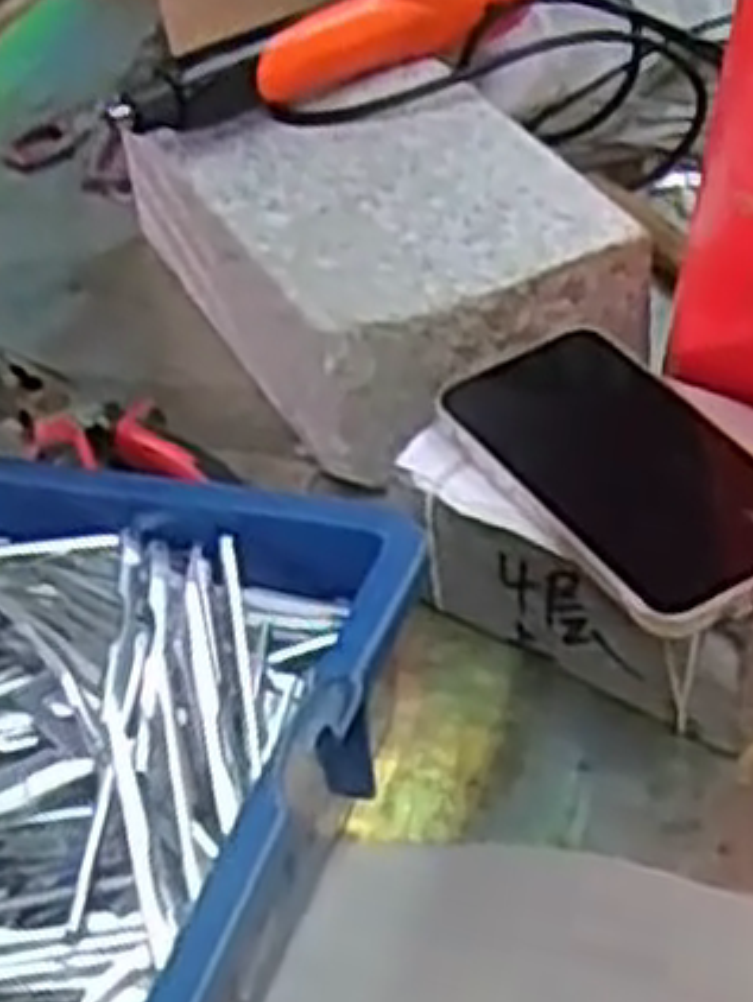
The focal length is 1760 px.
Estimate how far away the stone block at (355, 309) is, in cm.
77.2
